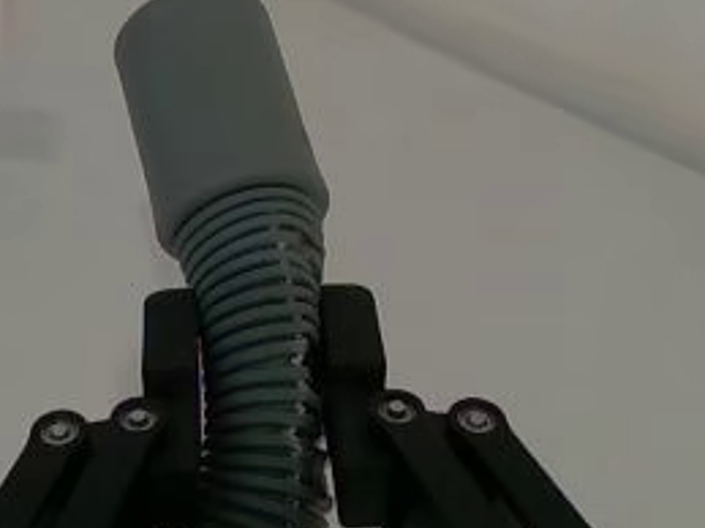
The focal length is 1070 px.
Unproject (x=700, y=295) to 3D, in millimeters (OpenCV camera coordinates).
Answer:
(99, 8, 324)

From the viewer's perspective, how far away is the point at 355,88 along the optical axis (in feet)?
1.199

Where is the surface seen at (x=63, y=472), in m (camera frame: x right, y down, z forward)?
(-0.040, 0.029, 0.145)

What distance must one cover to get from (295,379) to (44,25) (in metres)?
0.263

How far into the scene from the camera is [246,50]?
0.563ft

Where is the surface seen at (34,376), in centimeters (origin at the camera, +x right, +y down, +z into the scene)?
(-8.5, 3.0, 28.1)

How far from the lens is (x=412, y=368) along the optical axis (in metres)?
0.296

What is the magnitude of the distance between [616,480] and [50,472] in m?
0.177

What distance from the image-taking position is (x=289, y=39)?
14.97 inches

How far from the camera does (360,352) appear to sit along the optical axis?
163mm

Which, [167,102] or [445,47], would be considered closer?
[167,102]

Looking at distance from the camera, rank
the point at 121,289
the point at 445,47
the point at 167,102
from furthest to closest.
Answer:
the point at 445,47 → the point at 121,289 → the point at 167,102

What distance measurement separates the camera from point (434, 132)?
0.356 m

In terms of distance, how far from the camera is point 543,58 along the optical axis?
381 millimetres

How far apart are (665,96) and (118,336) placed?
0.639 ft

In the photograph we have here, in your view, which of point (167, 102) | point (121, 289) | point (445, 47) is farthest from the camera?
point (445, 47)

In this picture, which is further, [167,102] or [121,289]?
[121,289]

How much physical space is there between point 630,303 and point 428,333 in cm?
6.0

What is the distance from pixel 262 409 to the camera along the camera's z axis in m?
0.159

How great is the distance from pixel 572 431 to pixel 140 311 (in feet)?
0.395

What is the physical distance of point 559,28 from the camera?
37.0 cm

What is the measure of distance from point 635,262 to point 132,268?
5.84 inches
